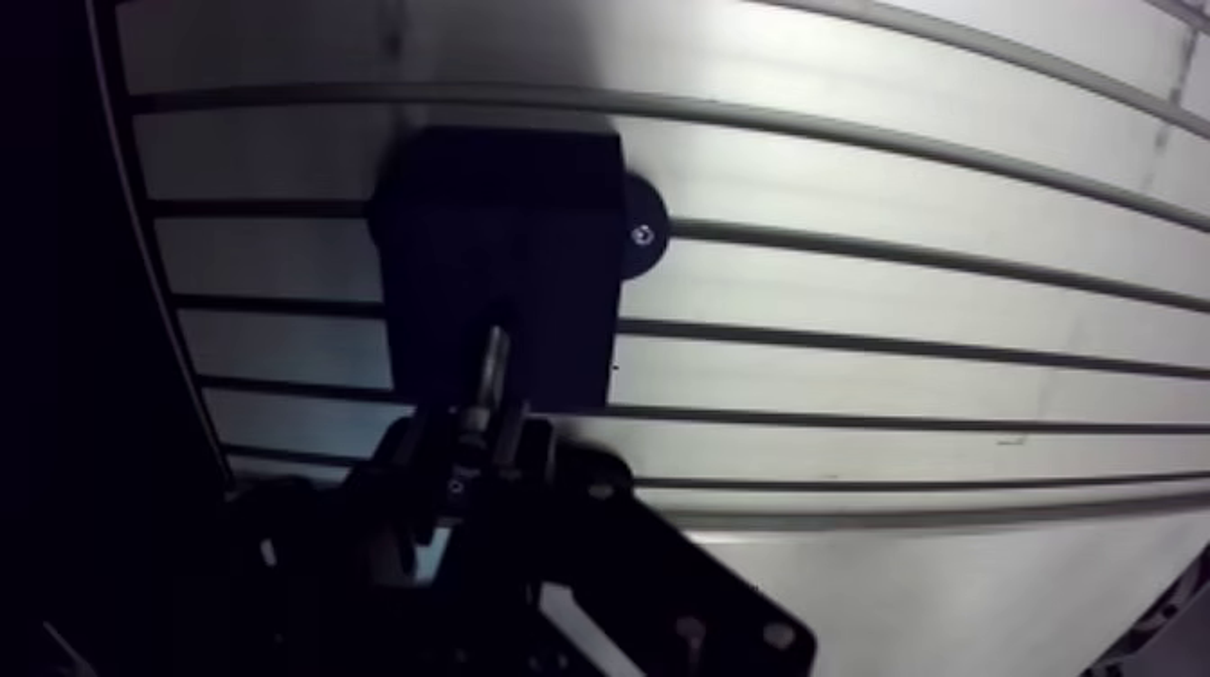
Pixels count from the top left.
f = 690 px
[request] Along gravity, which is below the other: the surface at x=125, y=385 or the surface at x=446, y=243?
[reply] the surface at x=125, y=385
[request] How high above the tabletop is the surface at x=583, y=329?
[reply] 7.0 cm
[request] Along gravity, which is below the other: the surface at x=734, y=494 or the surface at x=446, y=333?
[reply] the surface at x=734, y=494
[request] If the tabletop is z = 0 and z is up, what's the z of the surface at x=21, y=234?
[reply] 4.6 cm
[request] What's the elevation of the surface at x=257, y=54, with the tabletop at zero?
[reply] 0.0 cm
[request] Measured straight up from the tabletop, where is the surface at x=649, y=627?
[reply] 19.3 cm
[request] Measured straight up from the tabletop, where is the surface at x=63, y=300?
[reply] 3.9 cm
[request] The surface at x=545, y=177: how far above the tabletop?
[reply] 4.5 cm
